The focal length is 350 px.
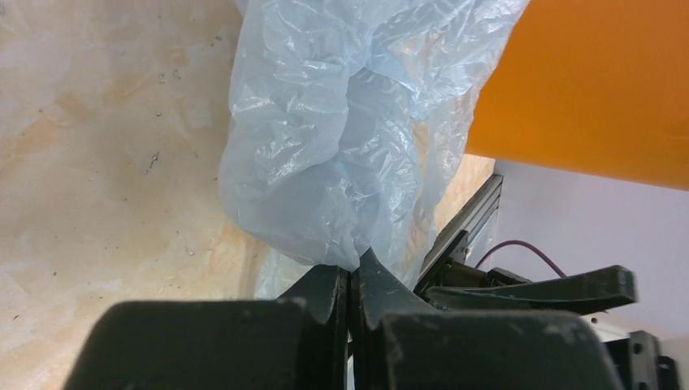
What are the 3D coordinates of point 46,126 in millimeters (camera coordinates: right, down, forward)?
(-108, -24, 123)

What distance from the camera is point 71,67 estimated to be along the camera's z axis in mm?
125

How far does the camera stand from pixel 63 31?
12.1cm

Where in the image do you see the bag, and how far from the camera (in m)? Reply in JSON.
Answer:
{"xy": [341, 122], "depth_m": 0.129}

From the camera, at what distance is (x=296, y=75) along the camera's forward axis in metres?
0.12

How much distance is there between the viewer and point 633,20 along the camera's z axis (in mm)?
276

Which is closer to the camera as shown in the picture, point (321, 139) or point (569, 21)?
point (321, 139)

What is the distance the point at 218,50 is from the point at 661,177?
36.9cm

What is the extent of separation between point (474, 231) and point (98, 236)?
1.970ft

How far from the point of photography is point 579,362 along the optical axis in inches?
1.25

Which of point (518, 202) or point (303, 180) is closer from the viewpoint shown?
point (303, 180)

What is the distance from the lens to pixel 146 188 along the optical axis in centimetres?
15.7

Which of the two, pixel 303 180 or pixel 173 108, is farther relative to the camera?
pixel 173 108

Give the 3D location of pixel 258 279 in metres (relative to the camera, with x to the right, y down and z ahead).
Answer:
(-0.060, 0.055, 0.229)

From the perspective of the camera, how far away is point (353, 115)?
135mm

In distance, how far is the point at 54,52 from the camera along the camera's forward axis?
0.393 feet

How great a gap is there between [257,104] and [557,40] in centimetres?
29.9

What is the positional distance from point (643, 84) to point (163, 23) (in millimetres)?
341
